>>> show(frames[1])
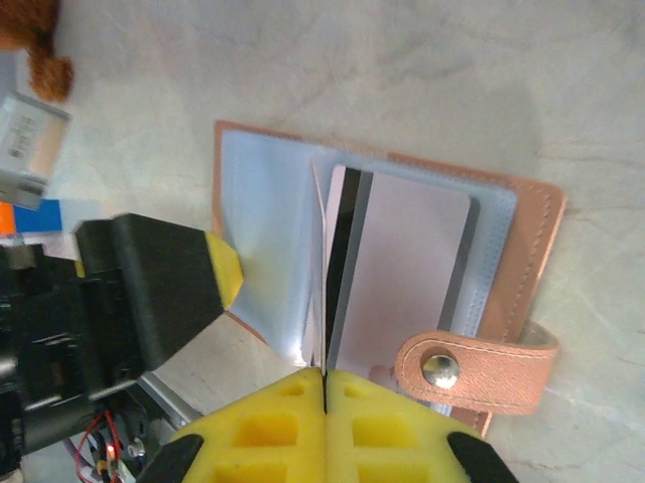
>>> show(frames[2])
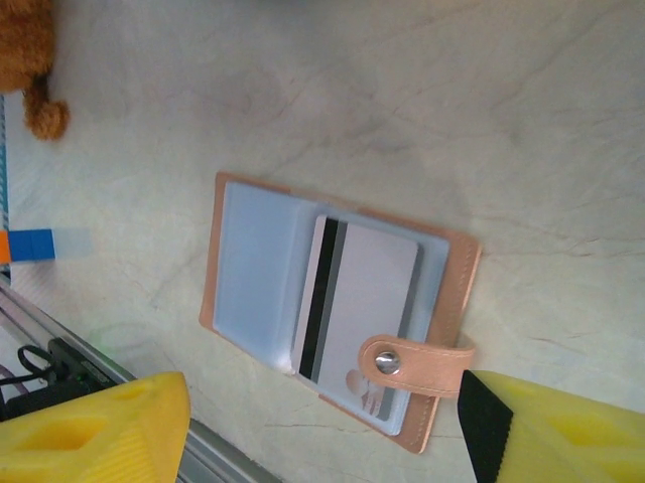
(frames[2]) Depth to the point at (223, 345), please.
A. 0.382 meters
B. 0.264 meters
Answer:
B
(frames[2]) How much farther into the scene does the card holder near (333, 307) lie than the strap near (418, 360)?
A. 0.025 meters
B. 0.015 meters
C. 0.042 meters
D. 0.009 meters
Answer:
C
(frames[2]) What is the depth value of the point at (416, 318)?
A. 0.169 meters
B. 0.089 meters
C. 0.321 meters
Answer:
A
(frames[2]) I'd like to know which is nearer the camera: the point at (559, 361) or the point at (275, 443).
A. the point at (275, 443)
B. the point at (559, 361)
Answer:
B
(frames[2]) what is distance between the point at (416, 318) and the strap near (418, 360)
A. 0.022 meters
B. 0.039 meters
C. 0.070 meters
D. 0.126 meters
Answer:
A
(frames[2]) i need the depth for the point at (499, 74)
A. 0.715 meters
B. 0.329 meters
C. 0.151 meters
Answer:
C
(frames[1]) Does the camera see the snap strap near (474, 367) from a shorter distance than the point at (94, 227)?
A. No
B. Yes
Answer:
B
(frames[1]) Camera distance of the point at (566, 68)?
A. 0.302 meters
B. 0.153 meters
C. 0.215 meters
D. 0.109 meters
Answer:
D
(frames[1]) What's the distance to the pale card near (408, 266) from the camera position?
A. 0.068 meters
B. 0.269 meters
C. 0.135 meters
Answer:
C
